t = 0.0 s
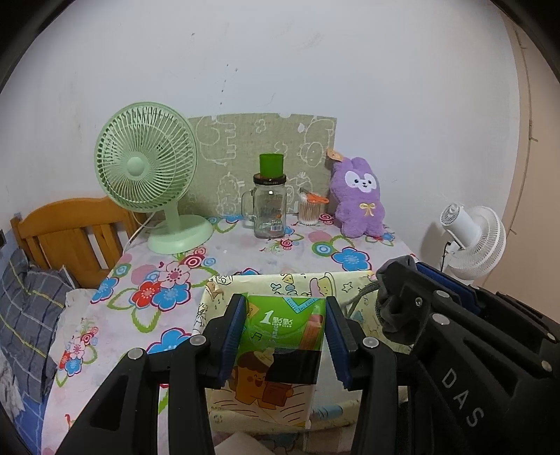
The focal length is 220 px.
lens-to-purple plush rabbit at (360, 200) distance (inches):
19.3
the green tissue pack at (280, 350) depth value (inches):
4.1
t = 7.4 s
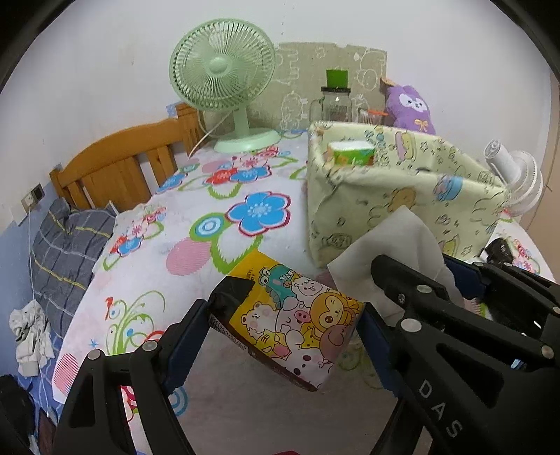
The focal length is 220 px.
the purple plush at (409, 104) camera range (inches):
16.2
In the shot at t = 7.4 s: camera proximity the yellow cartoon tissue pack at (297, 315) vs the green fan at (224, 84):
yellow cartoon tissue pack
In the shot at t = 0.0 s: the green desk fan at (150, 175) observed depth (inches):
12.1
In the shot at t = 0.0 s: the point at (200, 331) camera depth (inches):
6.7
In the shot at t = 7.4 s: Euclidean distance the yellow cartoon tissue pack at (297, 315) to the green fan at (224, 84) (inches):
16.6
